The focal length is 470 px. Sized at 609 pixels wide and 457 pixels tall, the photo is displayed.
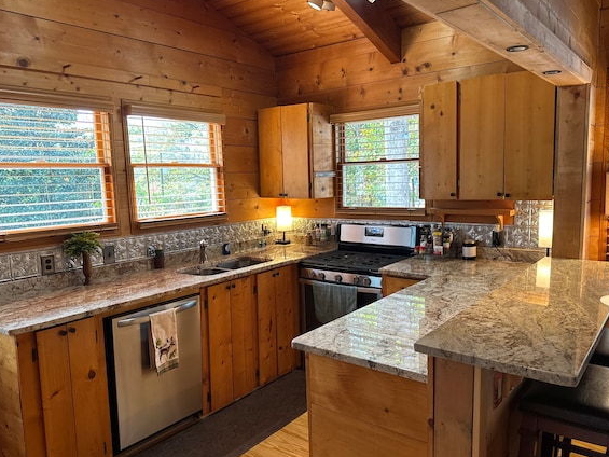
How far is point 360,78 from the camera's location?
13.5 ft

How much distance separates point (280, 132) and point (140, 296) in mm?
2122

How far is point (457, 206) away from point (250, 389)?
2.12 m

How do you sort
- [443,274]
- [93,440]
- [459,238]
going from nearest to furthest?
1. [93,440]
2. [443,274]
3. [459,238]

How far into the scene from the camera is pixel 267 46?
4442 mm

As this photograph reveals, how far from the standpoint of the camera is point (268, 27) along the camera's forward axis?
4158 millimetres

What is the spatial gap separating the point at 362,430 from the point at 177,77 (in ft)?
9.91

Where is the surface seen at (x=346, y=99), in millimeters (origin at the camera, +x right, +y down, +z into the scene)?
(379, -1159, 4236)

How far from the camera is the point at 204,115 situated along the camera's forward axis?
3.89 metres

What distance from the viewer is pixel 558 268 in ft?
8.73

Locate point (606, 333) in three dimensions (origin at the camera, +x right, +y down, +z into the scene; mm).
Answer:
(1490, 519, 2307)

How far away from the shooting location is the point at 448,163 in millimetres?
3383

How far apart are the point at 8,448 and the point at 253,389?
5.33 ft

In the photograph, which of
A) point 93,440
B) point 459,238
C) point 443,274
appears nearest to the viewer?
point 93,440

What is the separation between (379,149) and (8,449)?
337cm

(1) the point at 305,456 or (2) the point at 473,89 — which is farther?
(2) the point at 473,89

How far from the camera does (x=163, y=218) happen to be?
12.1 ft

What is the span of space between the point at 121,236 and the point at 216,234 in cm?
89

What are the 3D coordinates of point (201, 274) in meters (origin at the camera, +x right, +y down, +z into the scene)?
(-0.81, 0.36, 3.67)

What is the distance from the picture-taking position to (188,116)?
3.76 meters

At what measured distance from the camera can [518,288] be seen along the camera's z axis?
2216 millimetres

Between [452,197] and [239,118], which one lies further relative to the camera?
[239,118]

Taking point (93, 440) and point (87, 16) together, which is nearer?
point (93, 440)
